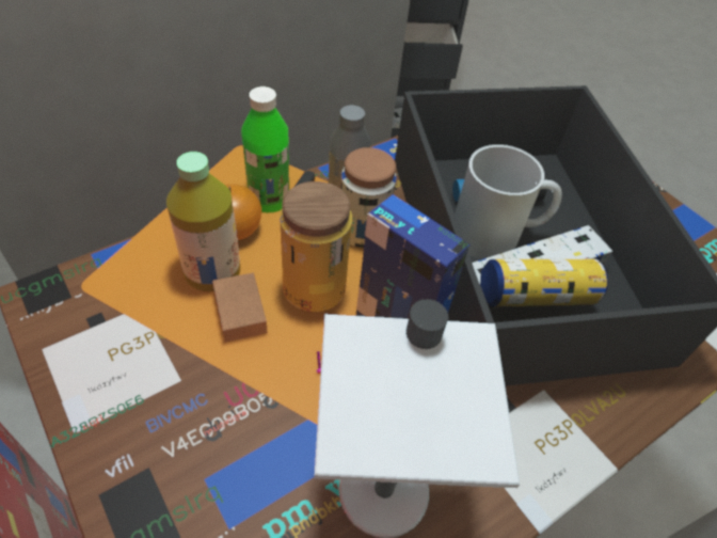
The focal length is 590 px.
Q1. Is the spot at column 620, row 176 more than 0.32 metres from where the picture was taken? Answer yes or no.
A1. yes

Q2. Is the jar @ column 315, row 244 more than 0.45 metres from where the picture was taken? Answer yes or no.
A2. yes

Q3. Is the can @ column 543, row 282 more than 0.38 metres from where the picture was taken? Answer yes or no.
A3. yes

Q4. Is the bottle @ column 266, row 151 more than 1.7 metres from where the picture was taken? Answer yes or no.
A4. no

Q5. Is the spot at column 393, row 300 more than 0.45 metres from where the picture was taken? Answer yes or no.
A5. yes

